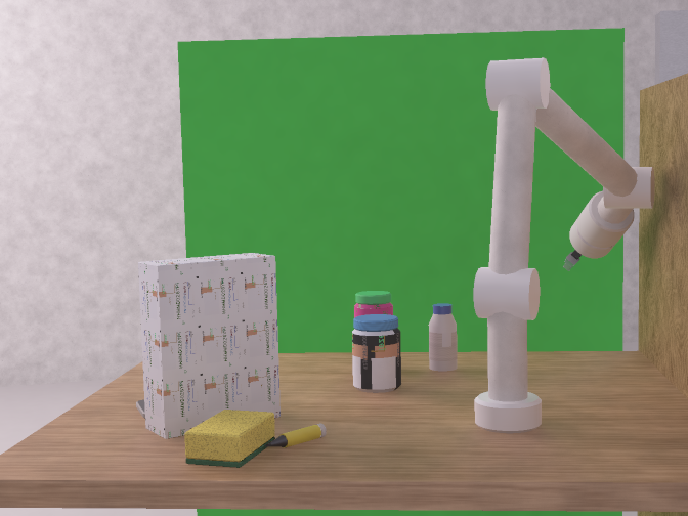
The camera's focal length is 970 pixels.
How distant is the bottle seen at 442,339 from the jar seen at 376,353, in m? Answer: 0.17
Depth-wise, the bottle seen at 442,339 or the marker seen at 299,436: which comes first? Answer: marker
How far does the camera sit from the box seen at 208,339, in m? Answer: 1.19
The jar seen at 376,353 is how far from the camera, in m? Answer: 1.35
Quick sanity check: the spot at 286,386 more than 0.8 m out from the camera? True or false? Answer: True
